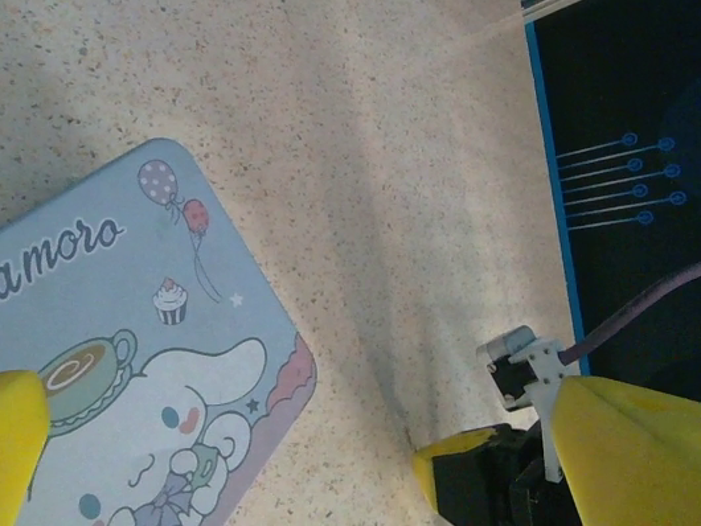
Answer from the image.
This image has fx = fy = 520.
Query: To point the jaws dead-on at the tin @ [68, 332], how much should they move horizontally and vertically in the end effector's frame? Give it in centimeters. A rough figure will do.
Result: left 7, down 3
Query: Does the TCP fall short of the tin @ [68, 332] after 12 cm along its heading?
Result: no
